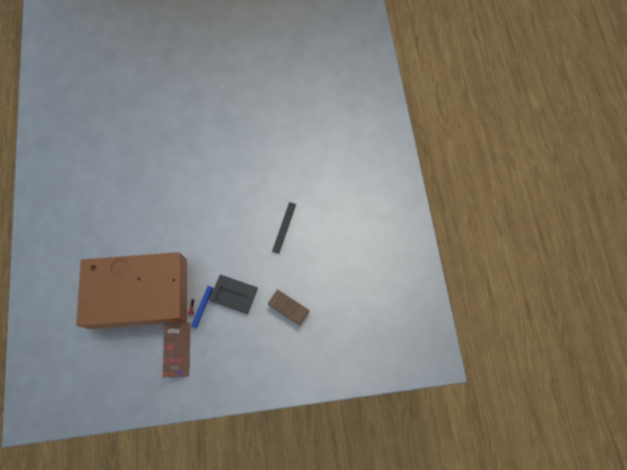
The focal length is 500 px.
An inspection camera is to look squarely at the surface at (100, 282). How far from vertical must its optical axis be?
0°.
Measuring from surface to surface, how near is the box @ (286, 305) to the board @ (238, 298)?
3.6 cm.
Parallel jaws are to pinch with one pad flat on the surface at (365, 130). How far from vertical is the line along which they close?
0°.
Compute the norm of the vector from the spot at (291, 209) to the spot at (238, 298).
23.7 cm.
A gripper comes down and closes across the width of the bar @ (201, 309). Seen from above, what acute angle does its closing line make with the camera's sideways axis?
21°.
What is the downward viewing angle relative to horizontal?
73°.
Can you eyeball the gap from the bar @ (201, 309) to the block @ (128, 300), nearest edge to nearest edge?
1.6 cm.
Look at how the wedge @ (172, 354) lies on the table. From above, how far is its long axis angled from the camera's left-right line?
87°.
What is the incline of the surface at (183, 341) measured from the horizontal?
39°.
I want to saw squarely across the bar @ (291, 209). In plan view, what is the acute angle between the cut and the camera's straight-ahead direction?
73°.
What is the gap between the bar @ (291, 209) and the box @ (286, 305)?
8.5 cm.
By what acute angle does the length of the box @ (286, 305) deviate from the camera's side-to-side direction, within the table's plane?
33°.
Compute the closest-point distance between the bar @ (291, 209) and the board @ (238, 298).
8.8 cm.
